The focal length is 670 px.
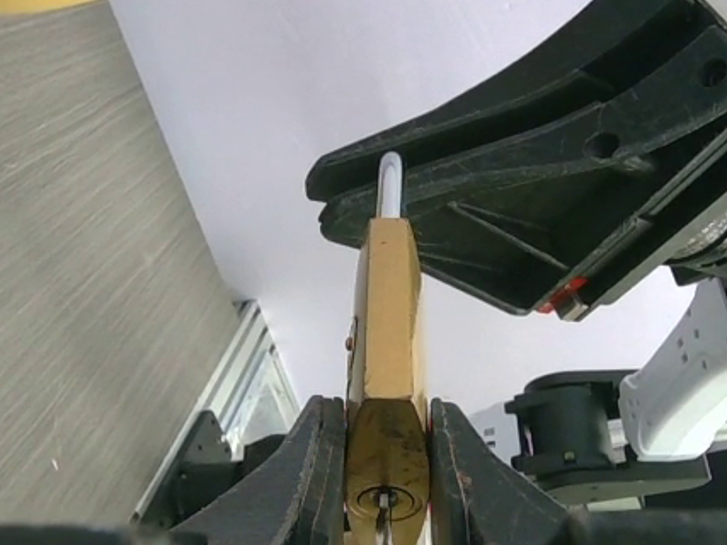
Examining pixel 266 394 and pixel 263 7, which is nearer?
pixel 263 7

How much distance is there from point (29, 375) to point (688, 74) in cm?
47.7

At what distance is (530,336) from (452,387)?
13.6 cm

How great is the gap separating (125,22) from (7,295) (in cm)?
37.8

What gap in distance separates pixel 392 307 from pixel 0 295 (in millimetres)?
422

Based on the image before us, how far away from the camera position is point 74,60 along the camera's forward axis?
623 mm

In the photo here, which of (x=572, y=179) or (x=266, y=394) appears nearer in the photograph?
(x=572, y=179)

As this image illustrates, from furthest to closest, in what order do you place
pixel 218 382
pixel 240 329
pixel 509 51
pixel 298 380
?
pixel 298 380
pixel 240 329
pixel 218 382
pixel 509 51

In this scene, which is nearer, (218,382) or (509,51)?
(509,51)

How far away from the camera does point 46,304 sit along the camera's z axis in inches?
20.78

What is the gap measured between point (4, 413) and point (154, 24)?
0.457 m

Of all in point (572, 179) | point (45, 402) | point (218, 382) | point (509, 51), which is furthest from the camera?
point (218, 382)

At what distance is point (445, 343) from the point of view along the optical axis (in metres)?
0.886

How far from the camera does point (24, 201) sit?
20.82 inches

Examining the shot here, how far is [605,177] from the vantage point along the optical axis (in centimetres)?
19.8

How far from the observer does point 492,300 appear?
222mm

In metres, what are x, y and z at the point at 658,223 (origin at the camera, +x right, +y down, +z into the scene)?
(0.092, -0.015, 0.205)

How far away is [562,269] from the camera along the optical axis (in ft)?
0.699

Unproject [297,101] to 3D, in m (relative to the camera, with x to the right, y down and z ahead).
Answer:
(-0.073, -0.189, 0.766)

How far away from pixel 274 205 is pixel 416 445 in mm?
709

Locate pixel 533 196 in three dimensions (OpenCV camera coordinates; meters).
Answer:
(0.053, -0.023, 0.205)

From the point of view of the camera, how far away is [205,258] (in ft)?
2.616

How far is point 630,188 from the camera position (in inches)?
7.65
